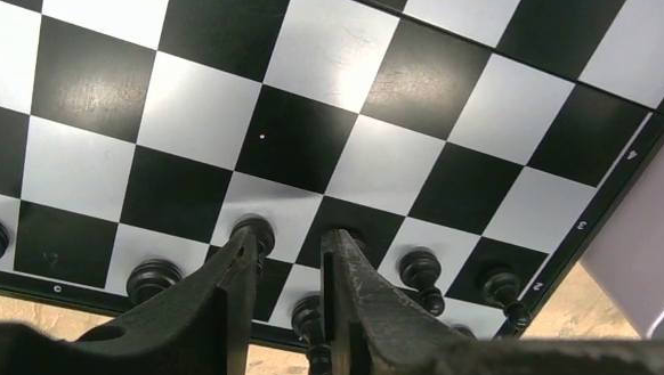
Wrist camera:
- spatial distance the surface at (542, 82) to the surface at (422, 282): 81 mm.
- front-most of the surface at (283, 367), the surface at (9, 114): The surface at (9, 114).
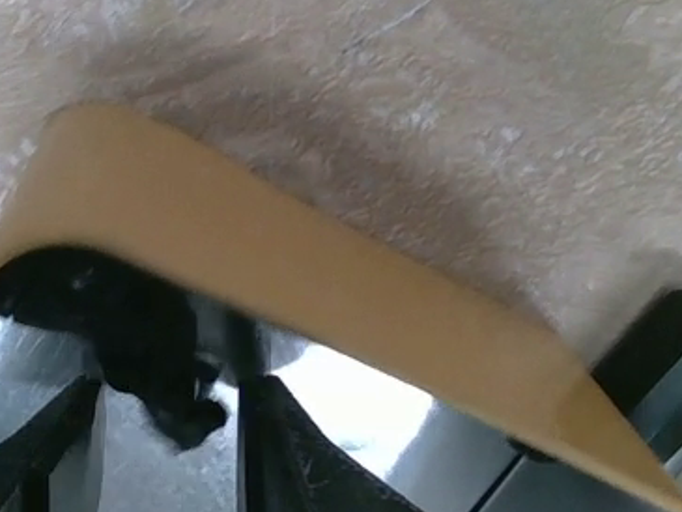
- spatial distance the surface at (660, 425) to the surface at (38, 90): 127 mm.
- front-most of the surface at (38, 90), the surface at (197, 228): The surface at (197, 228).
